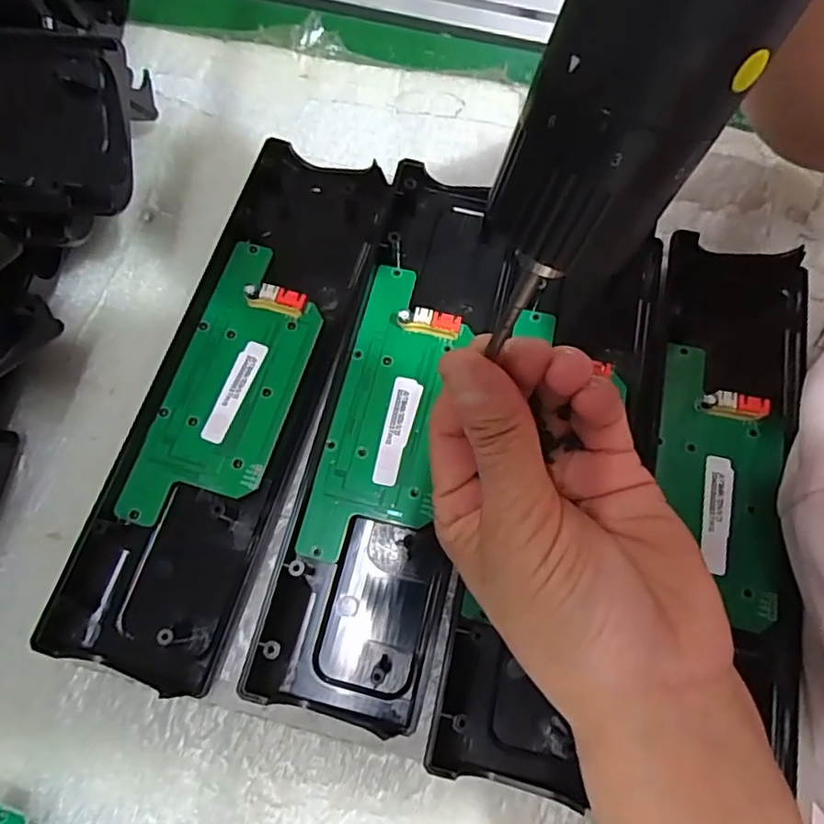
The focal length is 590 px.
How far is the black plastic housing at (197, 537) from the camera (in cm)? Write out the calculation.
Endpoints: (341, 169), (116, 671)
Physical size ≈ 24.7 cm
Apparent size = √((341 - 116)² + (671 - 169)²) = 550 px
Distance from the camera = focal length · physical size / apparent size = 590 · 24.7 / 550 = 26.5 cm
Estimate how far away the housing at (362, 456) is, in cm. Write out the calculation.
Endpoints: (486, 189), (326, 712)
Physical size ≈ 24.2 cm
Apparent size = √((486 - 326)² + (712 - 189)²) = 547 px
Distance from the camera = focal length · physical size / apparent size = 590 · 24.2 / 547 = 26.1 cm
